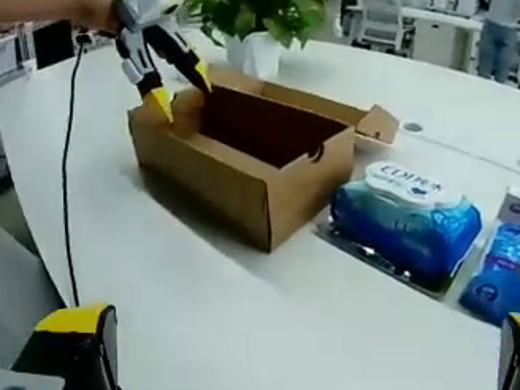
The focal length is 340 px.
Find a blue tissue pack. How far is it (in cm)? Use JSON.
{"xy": [397, 211], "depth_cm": 31.2}
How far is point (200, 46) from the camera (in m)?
1.266
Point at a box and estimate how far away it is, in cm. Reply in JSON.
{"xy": [256, 148], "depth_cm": 50.3}
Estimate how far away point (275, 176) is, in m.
0.295
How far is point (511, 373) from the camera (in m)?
0.070
